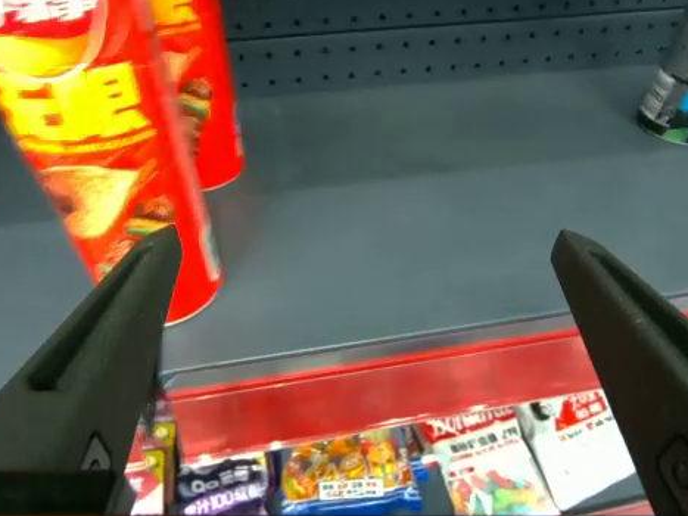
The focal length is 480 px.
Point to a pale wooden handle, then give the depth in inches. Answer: no pale wooden handle in this image
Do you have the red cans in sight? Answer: yes
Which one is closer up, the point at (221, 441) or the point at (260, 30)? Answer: the point at (221, 441)
